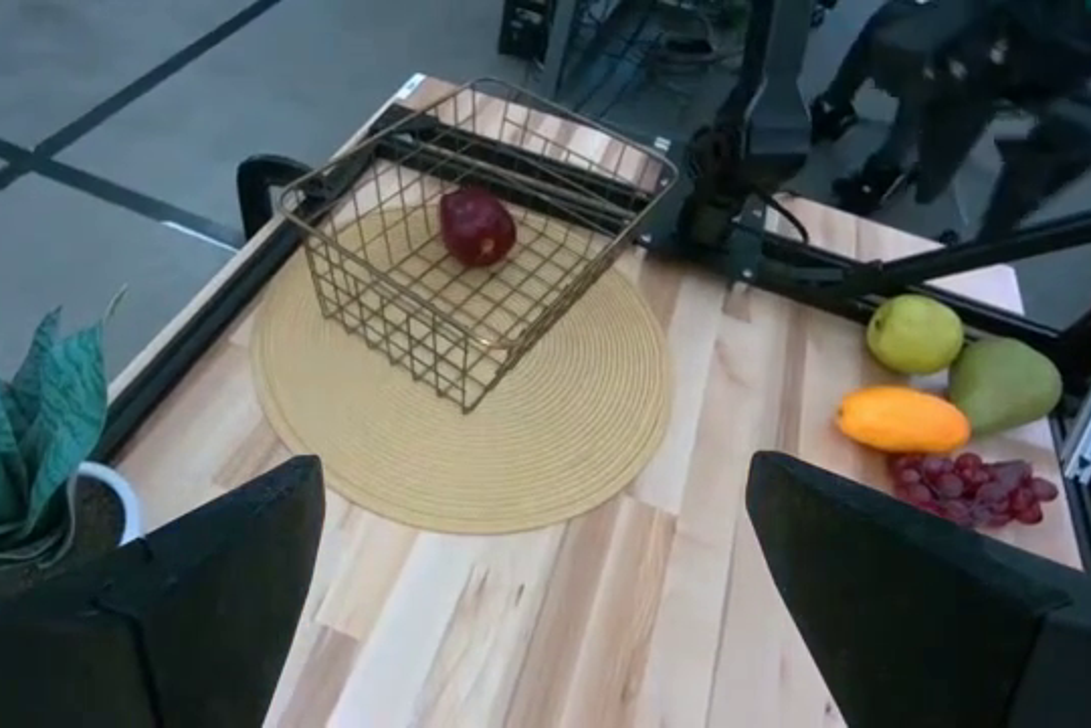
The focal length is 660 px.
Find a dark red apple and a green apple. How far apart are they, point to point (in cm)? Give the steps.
Dark red apple: pixel (477, 225), depth ≈ 60.6 cm
Green apple: pixel (912, 332), depth ≈ 58.9 cm
Gap across the image ≈ 40.7 cm
Depth gap = 60.6 − 58.9 = 1.7 cm
Total distance = √(gap across the image² + depth gap²) = √(40.7² + 1.7²) = 40.7 cm
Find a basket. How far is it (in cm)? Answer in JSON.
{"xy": [588, 193], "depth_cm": 72.9}
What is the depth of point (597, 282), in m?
0.66
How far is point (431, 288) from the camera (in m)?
0.62
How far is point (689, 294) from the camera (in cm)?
66.4
